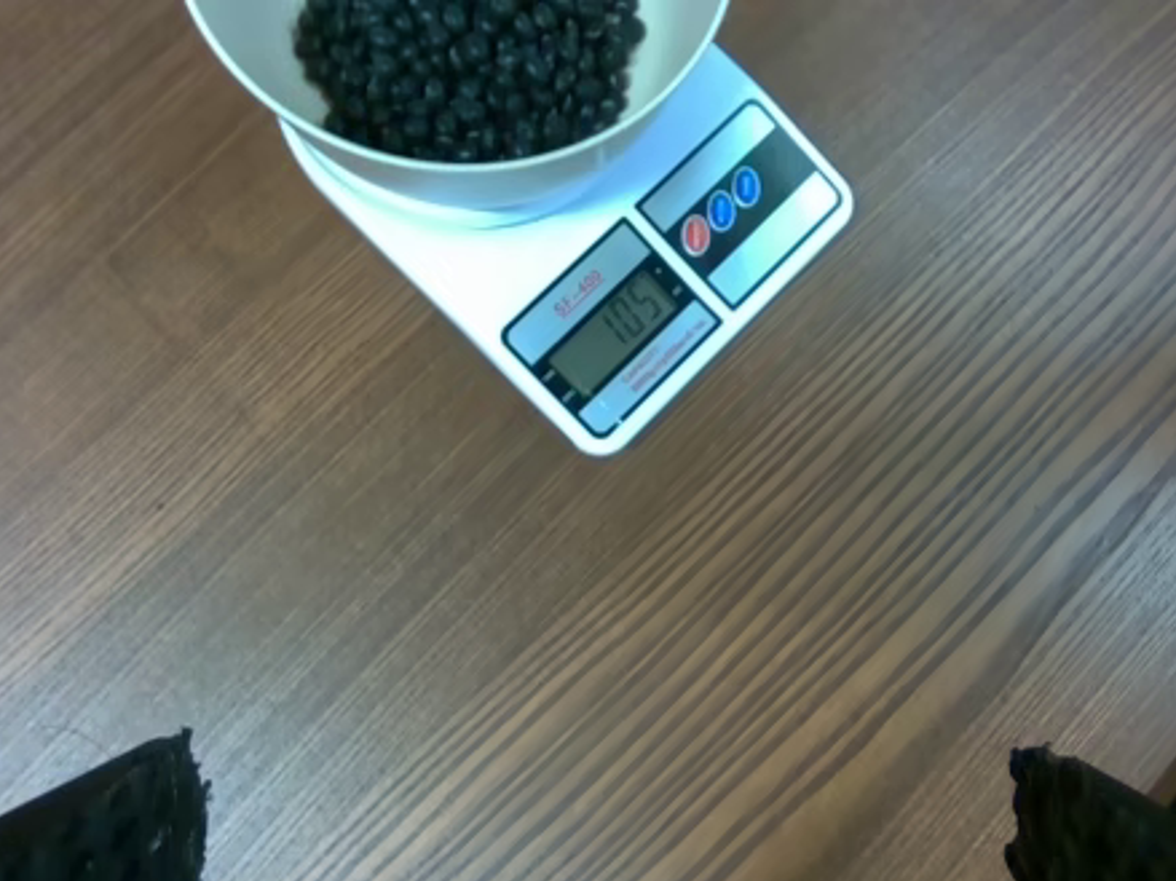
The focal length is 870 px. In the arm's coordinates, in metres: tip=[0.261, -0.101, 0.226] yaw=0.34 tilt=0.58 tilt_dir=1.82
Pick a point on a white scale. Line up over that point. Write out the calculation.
White scale: pixel (604, 293)
Where the gripper would land: (585, 647)
Gap right in the picture ≈ 0.003 m
Gap up in the picture ≈ 0.132 m
Picture right, in the arm's axes = (cos(yaw), sin(yaw)) = (cos(0.34), sin(0.34)) = (0.943, 0.333)
Picture up, in the arm's axes = (-sin(yaw), cos(yaw)) = (-0.333, 0.943)
Move = gap right × picture right + gap up × picture up = 0.003 × (0.943, 0.333) + 0.132 × (-0.333, 0.943) = (-0.041, 0.125) m
Goal = tip + move = (0.261, -0.101) + (-0.041, 0.125) = (0.220, 0.024) m
Distance to move = √((-0.041)² + 0.125²) = 0.132 m
Already lined up (within 0.02 m)? 0.132 ≥ 0.02, so no
